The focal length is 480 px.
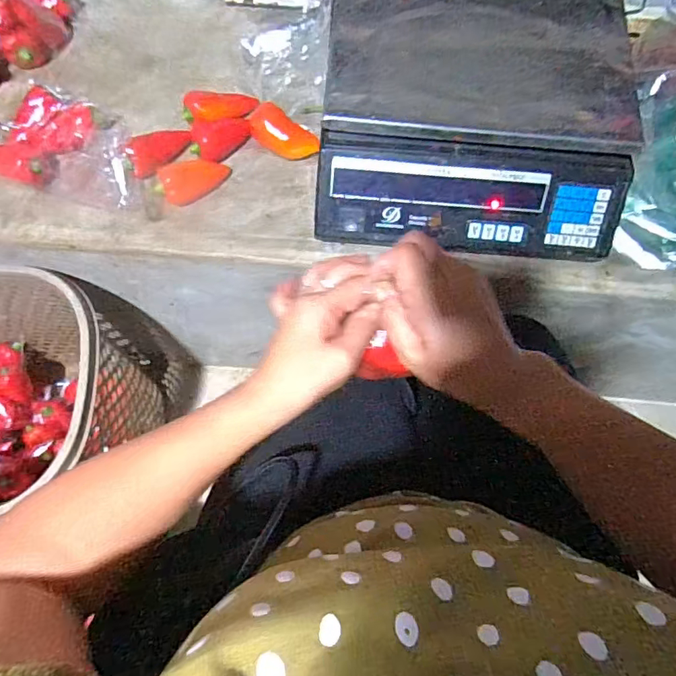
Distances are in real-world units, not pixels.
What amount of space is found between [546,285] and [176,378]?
71.9 cm

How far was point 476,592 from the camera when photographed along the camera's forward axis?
0.218 m

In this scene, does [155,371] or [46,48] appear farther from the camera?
[155,371]

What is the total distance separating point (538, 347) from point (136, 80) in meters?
0.635

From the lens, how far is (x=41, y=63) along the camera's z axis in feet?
2.137

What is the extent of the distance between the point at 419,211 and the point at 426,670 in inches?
17.70

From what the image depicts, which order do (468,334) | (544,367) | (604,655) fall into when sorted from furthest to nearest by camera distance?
(544,367)
(468,334)
(604,655)

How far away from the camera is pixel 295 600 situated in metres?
0.203

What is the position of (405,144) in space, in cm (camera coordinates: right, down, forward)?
(7.0, -20.4, 51.1)

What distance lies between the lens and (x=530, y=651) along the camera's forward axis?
0.190m

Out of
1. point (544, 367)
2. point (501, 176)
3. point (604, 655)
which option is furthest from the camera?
point (501, 176)

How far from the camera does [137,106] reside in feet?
2.112

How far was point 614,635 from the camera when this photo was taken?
0.620 feet

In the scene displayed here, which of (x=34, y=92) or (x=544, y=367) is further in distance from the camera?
(x=34, y=92)

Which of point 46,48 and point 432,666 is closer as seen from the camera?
point 432,666

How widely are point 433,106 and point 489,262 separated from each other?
18.1cm

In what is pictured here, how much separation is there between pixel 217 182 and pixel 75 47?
1.039 ft

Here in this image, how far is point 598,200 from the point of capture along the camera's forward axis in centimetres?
54.0

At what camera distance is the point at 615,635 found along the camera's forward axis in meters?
0.188

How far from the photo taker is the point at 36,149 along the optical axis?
0.562m

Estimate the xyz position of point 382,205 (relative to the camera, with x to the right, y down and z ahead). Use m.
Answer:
(0.049, -0.148, 0.541)

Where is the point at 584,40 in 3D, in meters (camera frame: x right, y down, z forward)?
(0.268, -0.326, 0.537)

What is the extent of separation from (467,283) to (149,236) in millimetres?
419
